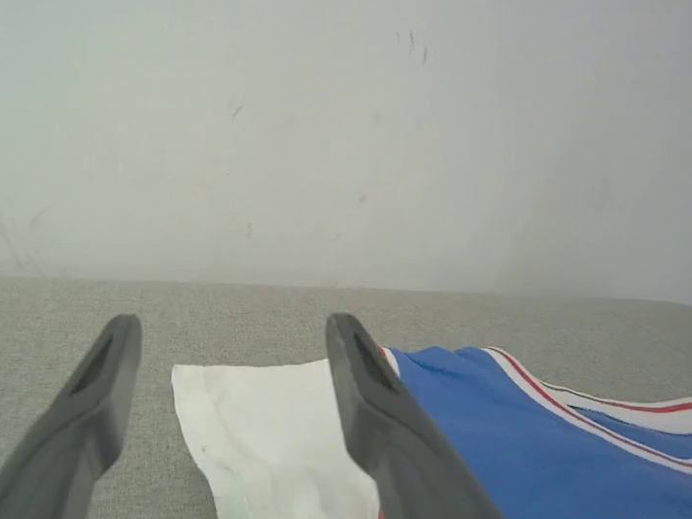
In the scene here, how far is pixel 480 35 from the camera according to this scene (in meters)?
0.513

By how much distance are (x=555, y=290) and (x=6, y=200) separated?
70.8 centimetres

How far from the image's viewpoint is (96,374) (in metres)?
0.082

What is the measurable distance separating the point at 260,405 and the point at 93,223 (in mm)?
350

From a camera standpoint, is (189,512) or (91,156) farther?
(91,156)

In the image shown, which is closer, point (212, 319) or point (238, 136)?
point (212, 319)

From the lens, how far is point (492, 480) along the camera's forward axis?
0.260 meters

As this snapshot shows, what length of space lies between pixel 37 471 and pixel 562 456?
0.283 m

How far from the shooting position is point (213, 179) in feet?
1.673

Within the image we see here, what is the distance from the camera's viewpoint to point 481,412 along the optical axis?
1.004ft

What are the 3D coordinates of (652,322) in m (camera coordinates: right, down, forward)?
(0.283, 0.059, 0.509)

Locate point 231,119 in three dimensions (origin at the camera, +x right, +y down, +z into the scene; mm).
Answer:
(-116, -144, 483)

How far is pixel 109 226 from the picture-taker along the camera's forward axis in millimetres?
504

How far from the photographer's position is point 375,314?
395mm

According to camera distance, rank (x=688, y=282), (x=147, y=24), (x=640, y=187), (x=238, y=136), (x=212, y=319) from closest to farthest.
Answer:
1. (x=212, y=319)
2. (x=147, y=24)
3. (x=238, y=136)
4. (x=640, y=187)
5. (x=688, y=282)

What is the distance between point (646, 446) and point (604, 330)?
15.9cm

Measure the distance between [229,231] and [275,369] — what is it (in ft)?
0.944

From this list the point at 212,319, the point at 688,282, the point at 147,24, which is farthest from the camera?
the point at 688,282

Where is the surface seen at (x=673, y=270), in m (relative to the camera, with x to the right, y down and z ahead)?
(0.460, 0.016, 0.777)

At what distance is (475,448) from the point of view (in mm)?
278

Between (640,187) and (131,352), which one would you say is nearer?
(131,352)

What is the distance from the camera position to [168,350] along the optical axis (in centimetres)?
29.1

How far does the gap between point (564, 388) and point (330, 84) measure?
33.8 centimetres
